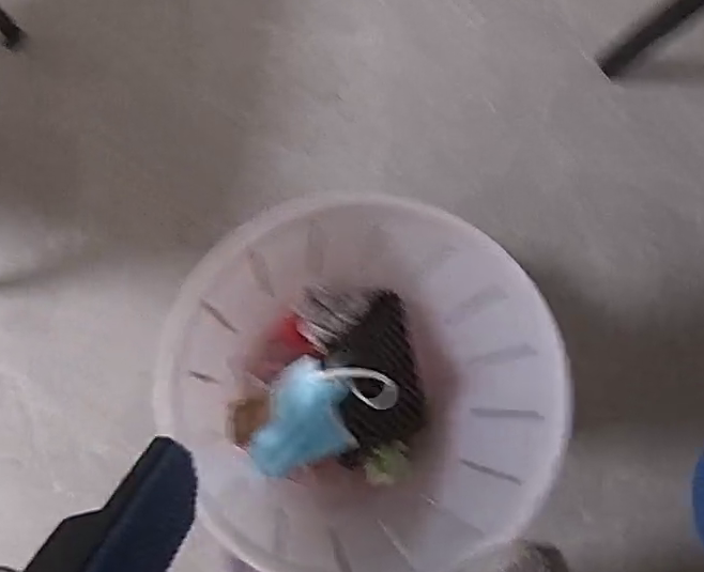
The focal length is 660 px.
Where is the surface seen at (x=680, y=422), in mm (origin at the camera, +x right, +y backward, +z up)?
(534, -971, -229)

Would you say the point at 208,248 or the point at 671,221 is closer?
the point at 208,248

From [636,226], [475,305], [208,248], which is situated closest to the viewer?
[475,305]

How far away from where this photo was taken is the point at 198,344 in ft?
1.35

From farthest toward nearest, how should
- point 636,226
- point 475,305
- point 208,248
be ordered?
1. point 636,226
2. point 208,248
3. point 475,305

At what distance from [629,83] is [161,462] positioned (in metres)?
1.18

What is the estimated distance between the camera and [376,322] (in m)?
0.52

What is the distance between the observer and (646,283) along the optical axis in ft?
3.31

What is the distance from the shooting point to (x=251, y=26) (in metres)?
0.99

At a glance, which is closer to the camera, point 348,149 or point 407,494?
point 407,494

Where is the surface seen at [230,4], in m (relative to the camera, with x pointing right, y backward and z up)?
(-0.207, -0.989, 0.450)

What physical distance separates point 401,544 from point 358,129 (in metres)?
0.68

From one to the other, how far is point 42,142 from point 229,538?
76.5 cm

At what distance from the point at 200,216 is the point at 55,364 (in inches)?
11.64

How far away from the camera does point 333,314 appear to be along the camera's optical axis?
1.747 feet

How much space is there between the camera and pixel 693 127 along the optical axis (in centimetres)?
108.7

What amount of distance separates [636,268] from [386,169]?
439 mm

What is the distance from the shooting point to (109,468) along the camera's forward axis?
84.1 cm

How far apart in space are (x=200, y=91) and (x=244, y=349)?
0.56 meters

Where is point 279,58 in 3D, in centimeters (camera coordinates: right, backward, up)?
(-11.9, -98.4, 35.3)

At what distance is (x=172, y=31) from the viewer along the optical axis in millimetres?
967

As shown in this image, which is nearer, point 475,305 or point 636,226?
point 475,305

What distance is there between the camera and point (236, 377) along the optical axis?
54.4 centimetres
